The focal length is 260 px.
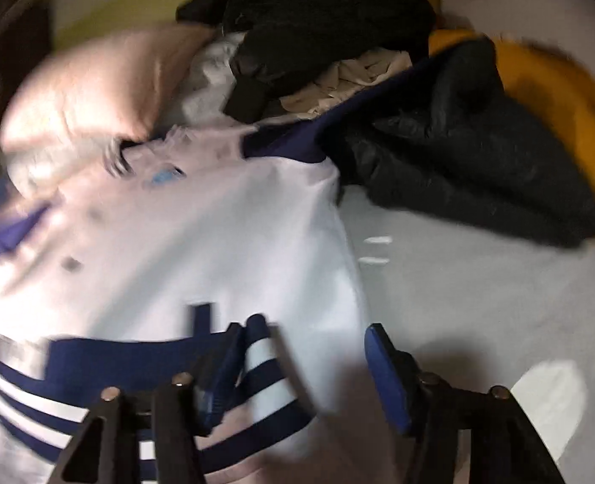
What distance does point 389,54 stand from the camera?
0.456 meters

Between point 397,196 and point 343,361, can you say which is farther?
point 397,196

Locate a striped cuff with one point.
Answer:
(265, 365)

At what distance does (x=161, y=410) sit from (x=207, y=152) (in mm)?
347

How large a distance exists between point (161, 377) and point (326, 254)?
12.6cm

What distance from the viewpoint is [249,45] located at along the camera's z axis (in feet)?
1.275

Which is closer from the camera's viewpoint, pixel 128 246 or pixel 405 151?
pixel 405 151

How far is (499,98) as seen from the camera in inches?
6.52

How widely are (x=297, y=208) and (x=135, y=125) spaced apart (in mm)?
471

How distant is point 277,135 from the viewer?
33.3 centimetres

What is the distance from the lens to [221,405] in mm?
73

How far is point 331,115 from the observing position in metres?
0.193

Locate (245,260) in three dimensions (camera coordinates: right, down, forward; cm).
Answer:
(-3.6, 1.3, 17.4)

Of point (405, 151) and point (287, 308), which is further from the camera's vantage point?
point (405, 151)

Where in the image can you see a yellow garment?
(561, 115)

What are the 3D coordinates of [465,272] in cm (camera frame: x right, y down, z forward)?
(12.1, 2.0, 15.7)

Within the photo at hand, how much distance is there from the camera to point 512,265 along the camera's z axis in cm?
15.4

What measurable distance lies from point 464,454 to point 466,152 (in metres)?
0.186

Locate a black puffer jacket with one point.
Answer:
(477, 158)

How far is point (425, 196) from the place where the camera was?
0.190 metres
